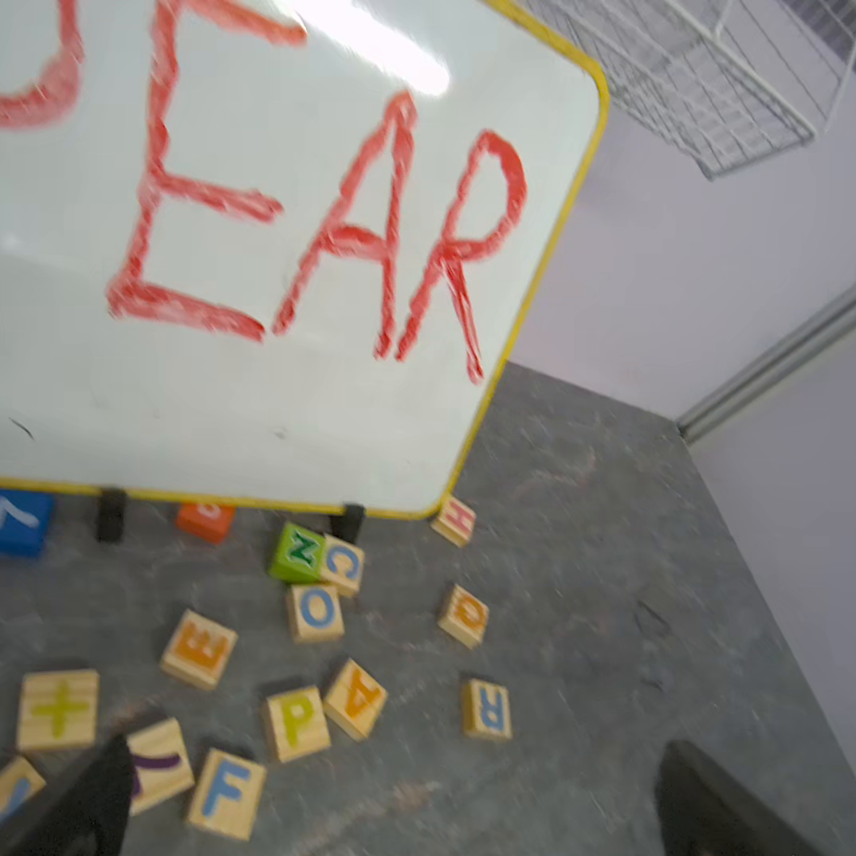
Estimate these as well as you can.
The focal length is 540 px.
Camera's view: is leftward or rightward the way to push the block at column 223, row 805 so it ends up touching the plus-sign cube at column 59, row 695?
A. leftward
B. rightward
A
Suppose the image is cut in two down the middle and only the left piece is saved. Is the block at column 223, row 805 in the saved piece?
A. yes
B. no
A
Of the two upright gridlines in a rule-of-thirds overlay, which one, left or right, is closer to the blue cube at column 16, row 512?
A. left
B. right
A
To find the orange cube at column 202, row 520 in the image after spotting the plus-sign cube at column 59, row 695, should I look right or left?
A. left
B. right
B
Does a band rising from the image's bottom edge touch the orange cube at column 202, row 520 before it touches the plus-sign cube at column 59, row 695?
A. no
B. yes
A
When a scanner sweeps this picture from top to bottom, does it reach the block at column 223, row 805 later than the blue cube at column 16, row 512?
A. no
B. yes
B
